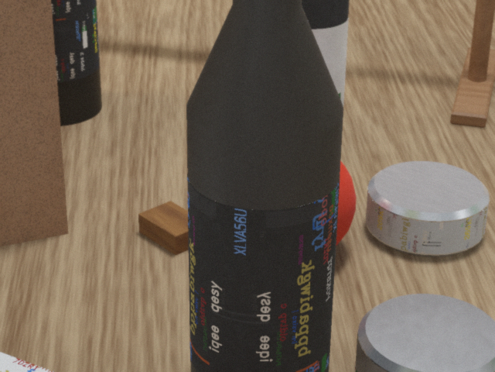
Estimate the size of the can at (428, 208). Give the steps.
Physical size ≈ 8.3 cm
Opposite edges: (367, 202), (486, 215)
Size in pixels = √((486 - 367)² + (215 - 202)²) = 120 px
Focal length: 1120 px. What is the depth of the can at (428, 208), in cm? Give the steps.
Distance = focal length × physical size / size in pixels = 1120 × 8.3 / 120 = 77.5 cm
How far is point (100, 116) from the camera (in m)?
0.971
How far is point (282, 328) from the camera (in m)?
0.561
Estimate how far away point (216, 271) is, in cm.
55.3
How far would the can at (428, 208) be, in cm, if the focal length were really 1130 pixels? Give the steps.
Distance = focal length × physical size / size in pixels = 1130 × 8.3 / 120 = 78.2 cm
